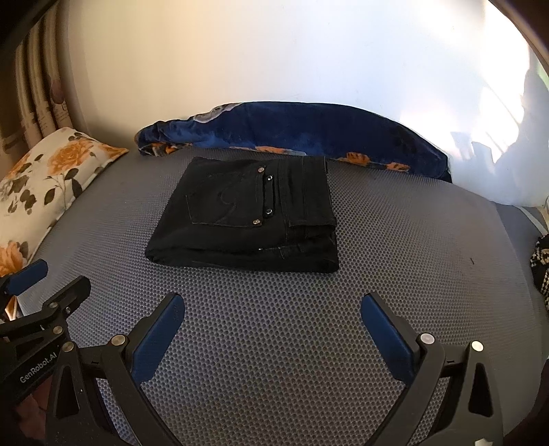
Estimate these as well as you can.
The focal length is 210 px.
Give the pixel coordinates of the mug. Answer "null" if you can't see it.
null
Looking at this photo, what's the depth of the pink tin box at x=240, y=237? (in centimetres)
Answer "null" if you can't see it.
null
At which pixel can you see the grey dotted mat, and how far away, in centimetres? Answer "null" if you can't see it.
x=275, y=343, 19.9 centimeters
Please report the distance between the lens and pixel x=267, y=293. (in centimetres)
23.8 centimeters.
